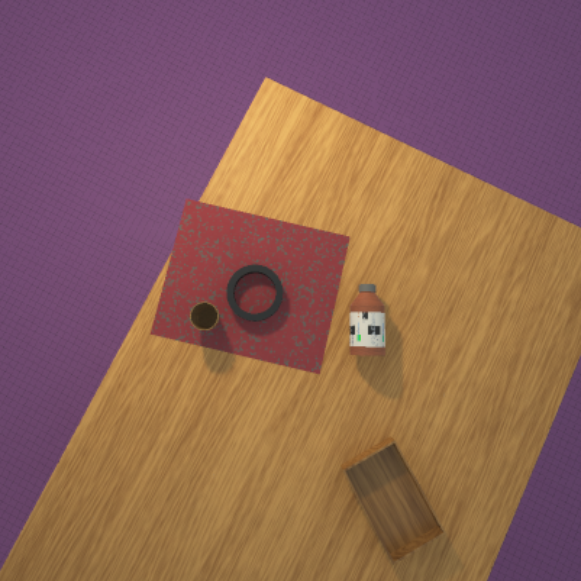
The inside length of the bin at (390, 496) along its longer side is 16.5 centimeters.
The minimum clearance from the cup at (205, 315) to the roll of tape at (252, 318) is 2.3 centimeters.
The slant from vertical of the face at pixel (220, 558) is 90°.
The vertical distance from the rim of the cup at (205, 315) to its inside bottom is 5.4 centimeters.
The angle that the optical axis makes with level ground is 84°.
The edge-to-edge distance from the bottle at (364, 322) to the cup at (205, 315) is 23.1 centimeters.
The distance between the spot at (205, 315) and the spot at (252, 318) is 8.9 centimeters.
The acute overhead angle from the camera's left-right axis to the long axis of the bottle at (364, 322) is 89°.
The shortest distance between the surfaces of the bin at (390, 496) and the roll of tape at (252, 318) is 28.9 centimeters.
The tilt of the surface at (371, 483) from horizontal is 0°.
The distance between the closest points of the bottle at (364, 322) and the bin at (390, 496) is 14.3 centimeters.
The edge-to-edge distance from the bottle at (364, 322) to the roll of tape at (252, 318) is 12.1 centimeters.
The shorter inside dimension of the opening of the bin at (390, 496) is 9.6 centimeters.
